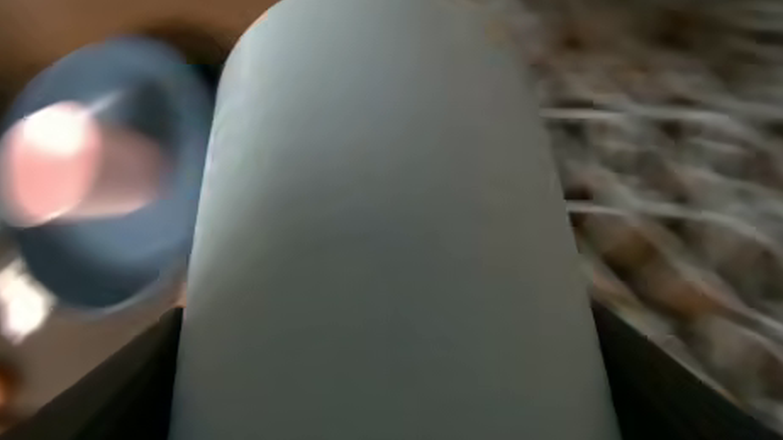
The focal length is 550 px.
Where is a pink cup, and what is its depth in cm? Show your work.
Location: (77, 168)
Edge pixels: (70, 101), (84, 219)
Size in pixels = sqrt((84 - 70)^2 + (219 - 101)^2) = 119 px
Actual size: about 8.2 cm
Depth = focal length * actual size / size in pixels = 550 * 8.2 / 119 = 37.9 cm
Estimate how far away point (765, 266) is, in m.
0.286
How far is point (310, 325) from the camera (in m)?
0.066
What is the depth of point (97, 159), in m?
0.382
